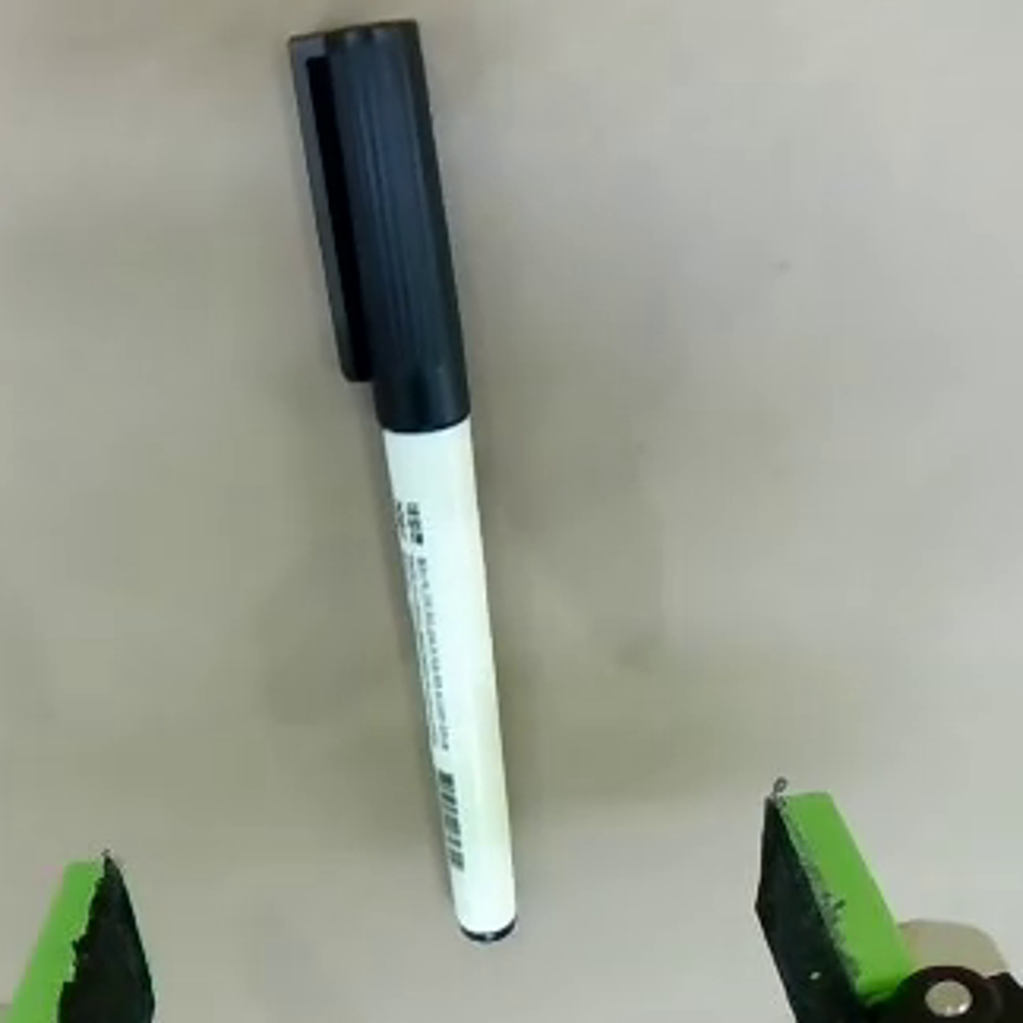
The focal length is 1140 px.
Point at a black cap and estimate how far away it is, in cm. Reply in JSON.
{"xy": [361, 93], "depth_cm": 13.0}
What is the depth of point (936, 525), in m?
0.159
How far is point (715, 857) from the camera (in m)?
0.181
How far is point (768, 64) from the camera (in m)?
0.136
